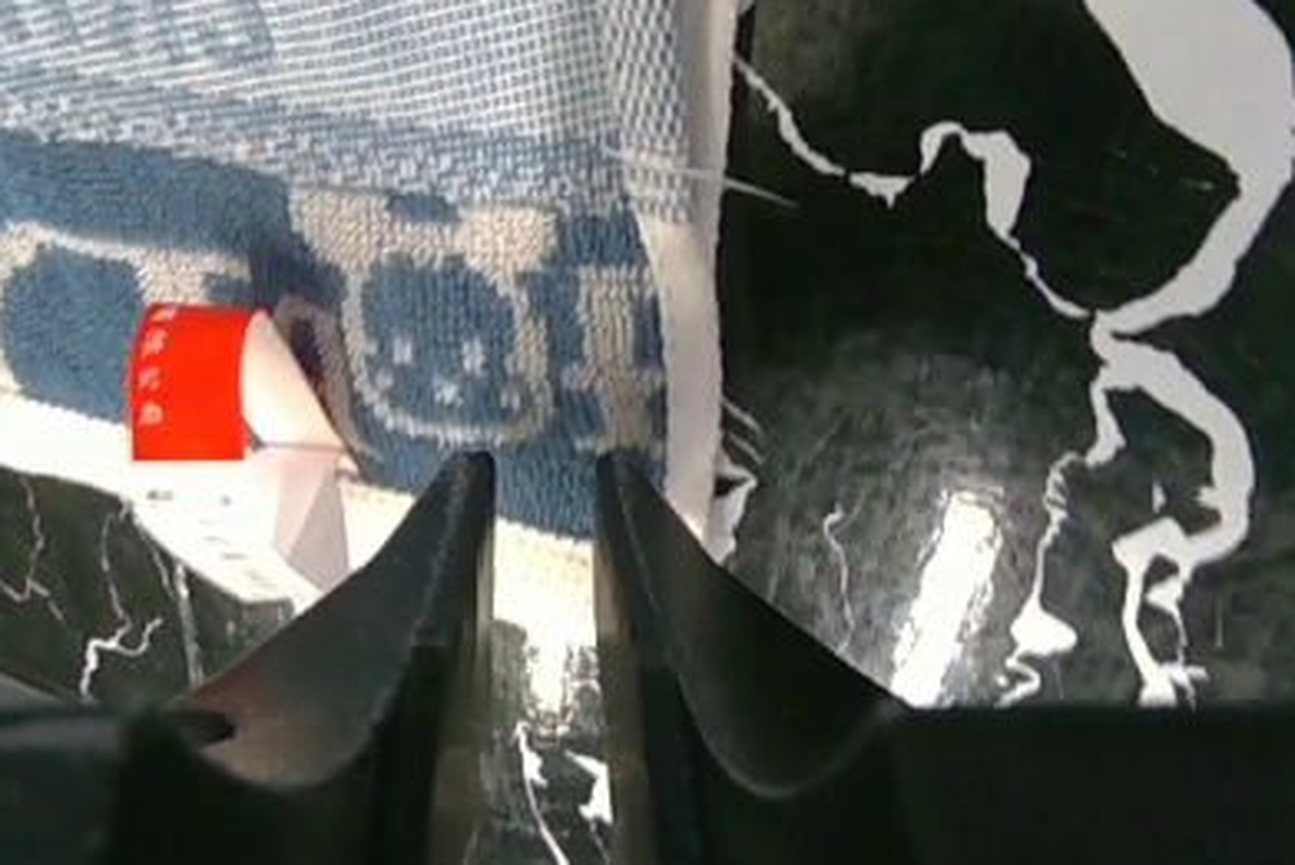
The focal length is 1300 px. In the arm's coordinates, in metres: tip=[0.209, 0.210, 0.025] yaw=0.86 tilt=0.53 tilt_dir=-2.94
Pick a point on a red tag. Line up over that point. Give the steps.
Red tag: at (187, 349)
Where the gripper would land: (563, 453)
Offset right in the image: about -0.036 m
Offset up in the image: about 0.018 m
Image right, in the arm's axes = (cos(yaw), sin(yaw)) = (cos(0.86), sin(0.86)) = (0.652, 0.758)
Image up, in the arm's axes = (-sin(yaw), cos(yaw)) = (-0.758, 0.652)
Move = offset right * image right + offset up * image up = -0.036 * (0.652, 0.758) + 0.018 * (-0.758, 0.652) = (-0.037, -0.016) m
Target = tip + move = (0.209, 0.210) + (-0.037, -0.016) = (0.172, 0.194) m
Length of the move = sqrt((-0.037)^2 + (-0.016)^2) = 0.040 m
Already lined up (within 0.02 m)? 0.040 >= 0.02, so no
